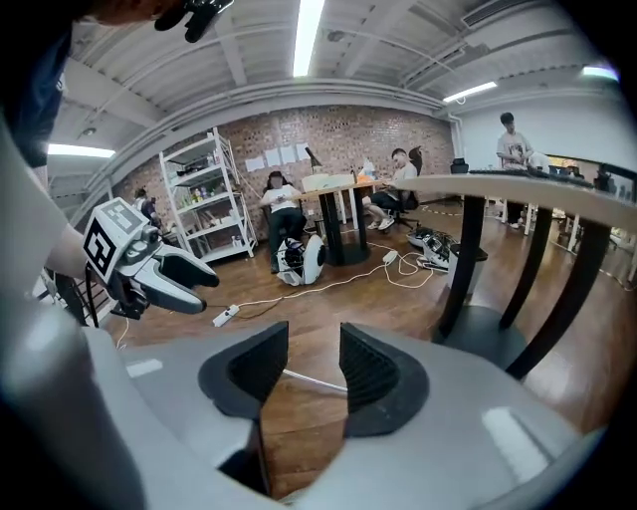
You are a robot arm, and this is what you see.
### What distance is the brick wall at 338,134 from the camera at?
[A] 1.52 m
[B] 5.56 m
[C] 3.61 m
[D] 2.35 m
D

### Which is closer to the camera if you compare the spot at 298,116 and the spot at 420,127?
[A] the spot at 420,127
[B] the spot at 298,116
B

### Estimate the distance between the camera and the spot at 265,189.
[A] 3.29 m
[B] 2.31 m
B

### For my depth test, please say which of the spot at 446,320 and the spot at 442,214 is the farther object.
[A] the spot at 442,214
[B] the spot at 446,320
A

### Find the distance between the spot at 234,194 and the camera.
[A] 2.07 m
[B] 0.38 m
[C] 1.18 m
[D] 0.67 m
A

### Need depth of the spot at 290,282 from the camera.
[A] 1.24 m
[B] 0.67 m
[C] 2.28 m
A

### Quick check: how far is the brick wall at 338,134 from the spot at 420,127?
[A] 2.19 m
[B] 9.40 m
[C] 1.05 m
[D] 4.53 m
A

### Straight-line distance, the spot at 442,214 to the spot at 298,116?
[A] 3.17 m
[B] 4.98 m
A

